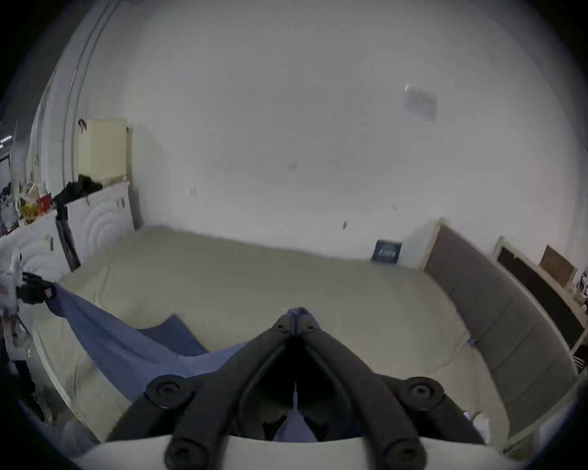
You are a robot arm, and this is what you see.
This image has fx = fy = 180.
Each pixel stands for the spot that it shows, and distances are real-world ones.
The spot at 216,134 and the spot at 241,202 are 455 millimetres apart.
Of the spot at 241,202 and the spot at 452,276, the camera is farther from the spot at 241,202.
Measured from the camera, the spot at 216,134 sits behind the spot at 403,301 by 202 millimetres.
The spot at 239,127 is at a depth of 923 millimetres.
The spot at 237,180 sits 1039 millimetres from the camera.
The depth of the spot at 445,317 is 597 millimetres.
